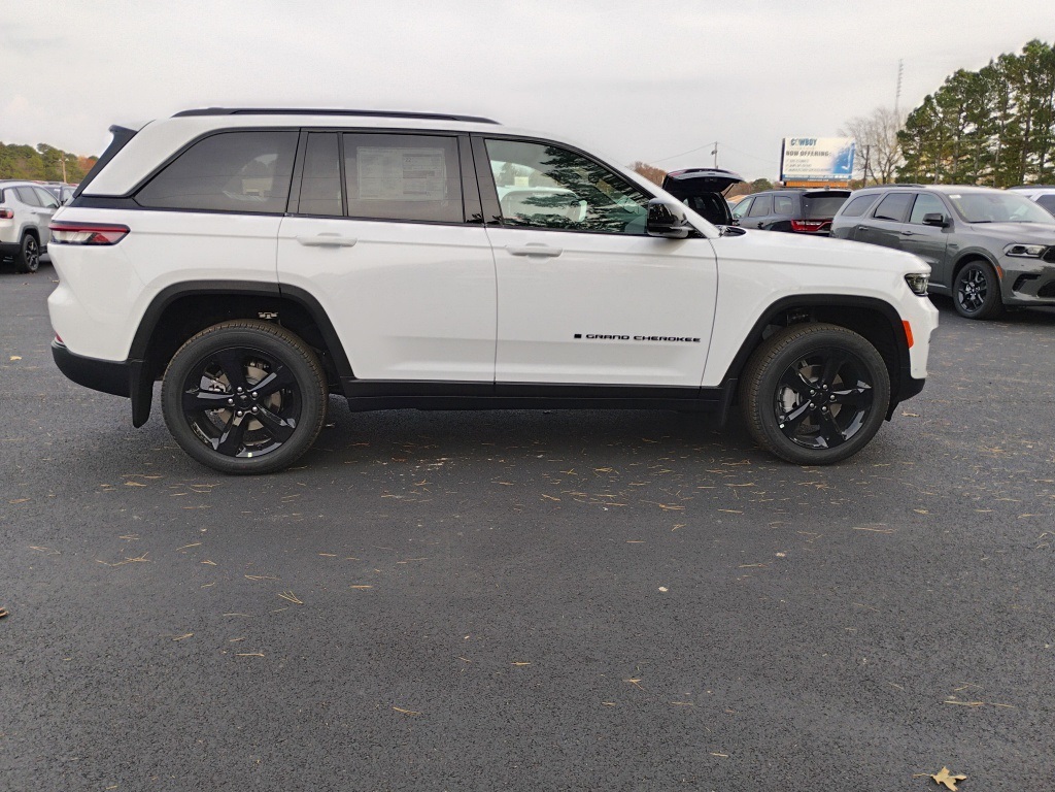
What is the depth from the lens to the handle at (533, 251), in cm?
415.7
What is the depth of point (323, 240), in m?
3.996
